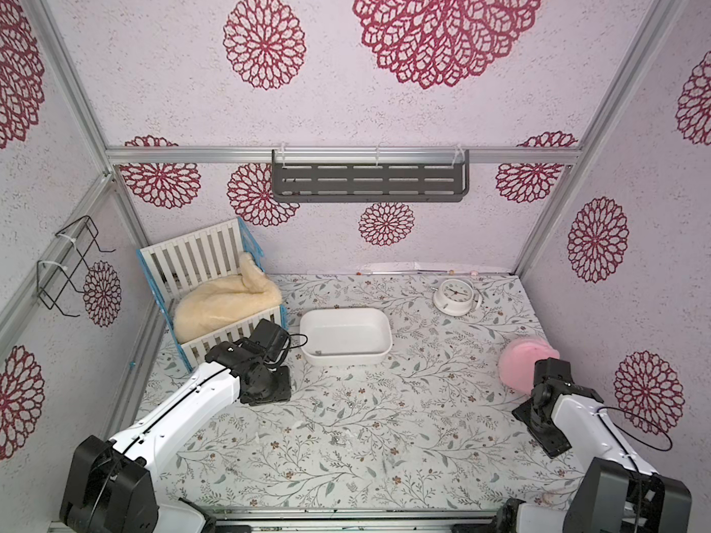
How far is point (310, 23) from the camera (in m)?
0.761
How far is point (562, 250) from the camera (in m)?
1.077
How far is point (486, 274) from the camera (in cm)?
124.9
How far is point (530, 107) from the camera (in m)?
0.883
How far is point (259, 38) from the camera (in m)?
0.782
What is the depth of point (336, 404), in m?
0.955
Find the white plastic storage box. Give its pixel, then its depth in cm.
(370, 331), 107.9 cm
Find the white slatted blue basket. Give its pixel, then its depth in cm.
(172, 268), 107.5 cm
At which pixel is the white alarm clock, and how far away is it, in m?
(454, 296), 1.133 m
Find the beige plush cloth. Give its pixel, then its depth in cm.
(208, 305), 103.5 cm
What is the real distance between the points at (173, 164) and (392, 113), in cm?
56.7
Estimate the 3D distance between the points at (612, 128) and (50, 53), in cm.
121.9
